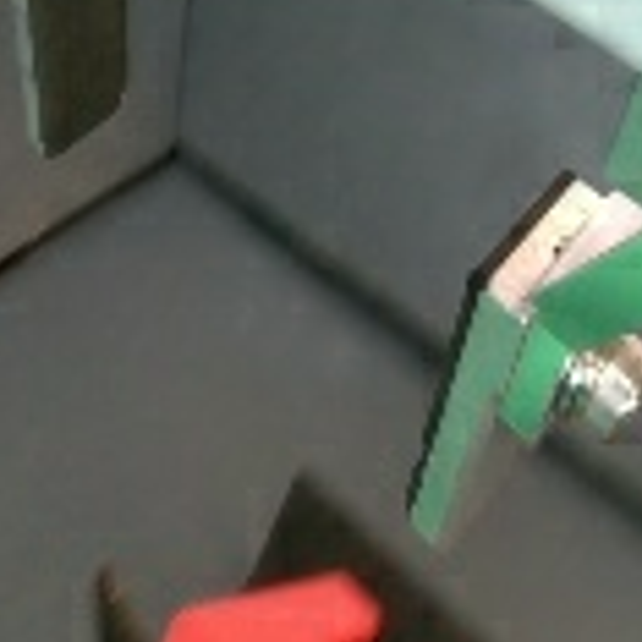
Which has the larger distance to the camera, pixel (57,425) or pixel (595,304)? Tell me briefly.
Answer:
My answer is pixel (57,425).
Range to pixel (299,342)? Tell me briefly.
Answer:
Approximately 44.7 cm.
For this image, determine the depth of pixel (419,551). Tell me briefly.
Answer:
I'd estimate 37.4 cm.
